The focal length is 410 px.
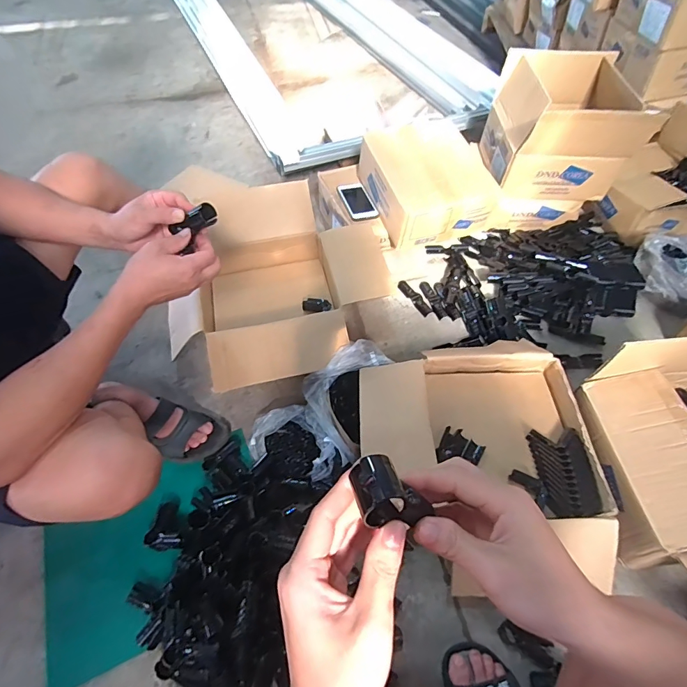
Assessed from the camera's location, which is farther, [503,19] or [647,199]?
[503,19]

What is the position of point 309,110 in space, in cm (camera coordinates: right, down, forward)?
(-12.1, -83.6, 148.6)

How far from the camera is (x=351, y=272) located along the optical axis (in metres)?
0.993

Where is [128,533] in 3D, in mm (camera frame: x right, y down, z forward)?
(-394, 348, 759)

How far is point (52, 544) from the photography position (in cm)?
76.4

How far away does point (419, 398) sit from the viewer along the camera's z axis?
810 mm

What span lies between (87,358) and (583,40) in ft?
5.795

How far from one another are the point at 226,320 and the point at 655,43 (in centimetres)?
134.1

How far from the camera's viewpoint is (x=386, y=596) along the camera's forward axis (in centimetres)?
25.3

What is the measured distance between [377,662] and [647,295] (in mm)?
1177

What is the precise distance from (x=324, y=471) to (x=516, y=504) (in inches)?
22.42

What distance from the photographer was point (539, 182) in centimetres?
114.0

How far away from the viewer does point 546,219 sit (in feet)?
4.011

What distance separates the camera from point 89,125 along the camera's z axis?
163.4cm

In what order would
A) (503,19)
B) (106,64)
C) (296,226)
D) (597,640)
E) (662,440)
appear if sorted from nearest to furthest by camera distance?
(597,640) → (662,440) → (296,226) → (503,19) → (106,64)

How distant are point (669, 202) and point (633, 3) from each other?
1.831ft

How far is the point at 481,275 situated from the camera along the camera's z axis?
1.166 meters

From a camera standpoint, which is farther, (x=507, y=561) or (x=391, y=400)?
(x=391, y=400)

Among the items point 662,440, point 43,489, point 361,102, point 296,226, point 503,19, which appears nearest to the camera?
point 43,489

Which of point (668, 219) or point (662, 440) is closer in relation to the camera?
point (662, 440)

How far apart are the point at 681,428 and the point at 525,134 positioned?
76.4 centimetres

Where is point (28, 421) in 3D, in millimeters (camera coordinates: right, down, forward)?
(-351, 88, 463)

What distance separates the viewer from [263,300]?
1.069 meters
